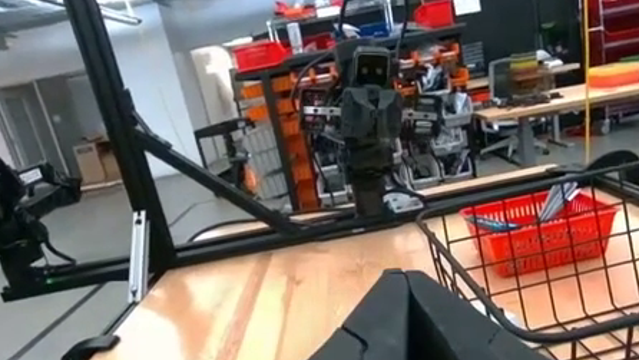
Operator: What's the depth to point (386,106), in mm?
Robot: 557
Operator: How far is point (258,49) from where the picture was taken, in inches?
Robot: 106.0
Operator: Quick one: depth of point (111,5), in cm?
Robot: 527.5
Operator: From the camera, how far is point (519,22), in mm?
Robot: 4436
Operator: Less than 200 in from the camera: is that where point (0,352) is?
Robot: Yes.
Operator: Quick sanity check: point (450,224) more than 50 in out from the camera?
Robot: No.
